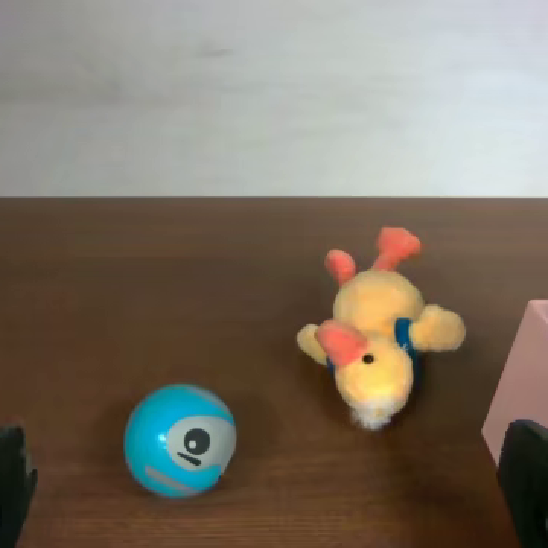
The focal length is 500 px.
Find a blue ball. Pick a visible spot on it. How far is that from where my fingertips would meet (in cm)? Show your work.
Where the fingertips would meet: pixel (266, 450), depth: about 9.5 cm
Blue ball: pixel (180, 436), depth: about 24.0 cm
Forward = object depth - fingertip depth = 24.0 - 9.5 = 14.5 cm
Right of the fingertips: about -4.3 cm
Down from the fingertips: about 4.4 cm
Total distance = sqrt(forward^2 + right^2 + down^2) = sqrt(14.5^2 + (-4.3)^2 + 4.4^2) = 15.8 cm
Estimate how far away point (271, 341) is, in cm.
38.5
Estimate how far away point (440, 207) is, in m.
0.611
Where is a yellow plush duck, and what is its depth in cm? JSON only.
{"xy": [385, 326], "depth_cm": 32.7}
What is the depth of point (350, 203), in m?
0.612
